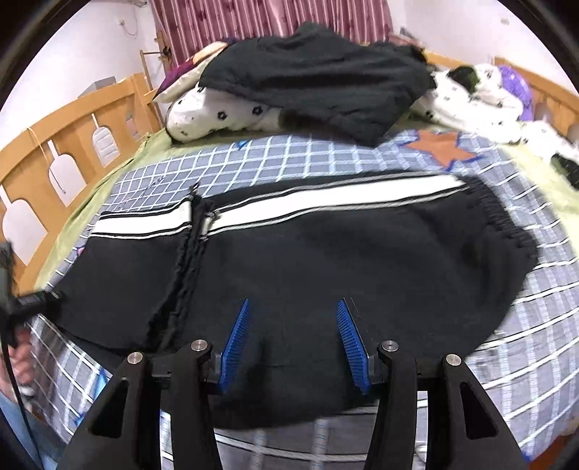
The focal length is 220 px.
Question: So which is further, the point at 266,81 or the point at 281,430?
1. the point at 281,430
2. the point at 266,81
Answer: 2. the point at 266,81

Question: the camera and the point at 118,232 less than 10 centimetres apart?
1. Yes
2. No
Answer: 2. No

Question: Depth estimate for the point at 420,348, please.
1. 13.9 centimetres
2. 7.4 centimetres
Answer: 1. 13.9 centimetres

Question: I'd like to know which is nearer the camera: the point at 208,122 or the point at 386,123.
1. the point at 386,123
2. the point at 208,122
Answer: 1. the point at 386,123

Question: How much distance separates the camera from the point at 437,303?
1. 7.5 centimetres
2. 15.9 centimetres
3. 10.9 centimetres
4. 23.1 centimetres
Answer: 2. 15.9 centimetres

Question: What's the distance between the point at 118,232 and the point at 208,122?
1. 39.1 centimetres
2. 23.4 centimetres
Answer: 1. 39.1 centimetres

Question: Between the point at 281,430 and the point at 266,81, what's the distance?
1. 94.2 centimetres
2. 54.3 centimetres
Answer: 2. 54.3 centimetres

